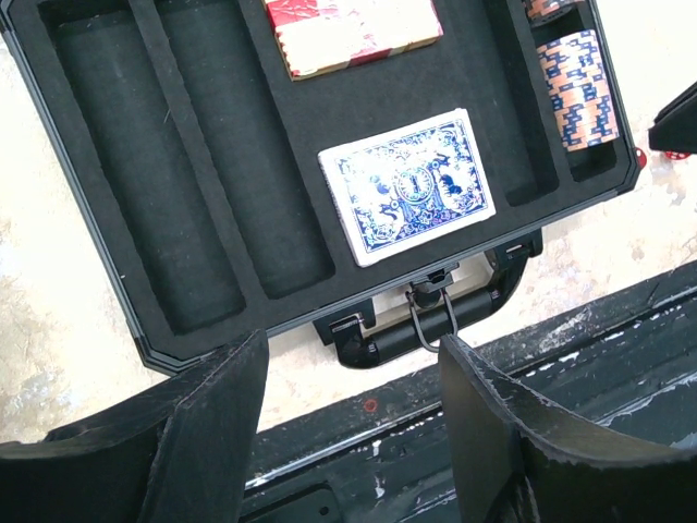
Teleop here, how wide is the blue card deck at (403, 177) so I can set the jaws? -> I'd say 9.0 cm.
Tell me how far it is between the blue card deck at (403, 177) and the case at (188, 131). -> Best guess: 11.6 cm.
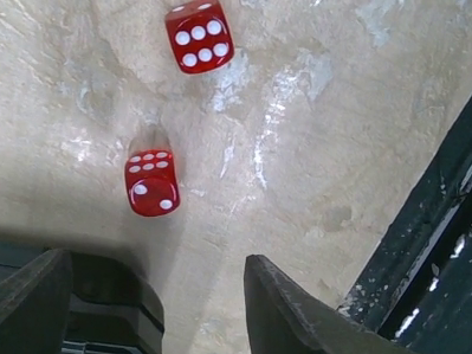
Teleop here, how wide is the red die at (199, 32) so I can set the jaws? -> I'd say 1.7 cm.
